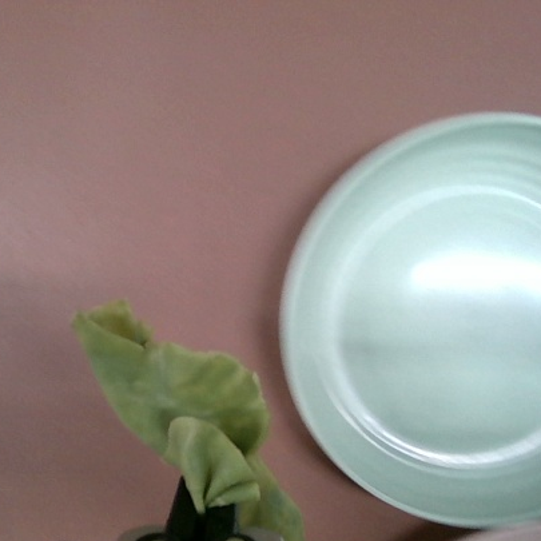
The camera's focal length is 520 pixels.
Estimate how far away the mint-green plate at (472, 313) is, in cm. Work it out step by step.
True size ~ 20.0 cm
Edge pixels: (472, 115), (472, 525)
Size in pixels = 525 - 115 = 410 px
Depth = focal length * true size / size in pixels = 520 * 20.0 / 410 = 25.4 cm
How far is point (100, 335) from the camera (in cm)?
15.0
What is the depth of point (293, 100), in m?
0.263
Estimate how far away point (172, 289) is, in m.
0.275
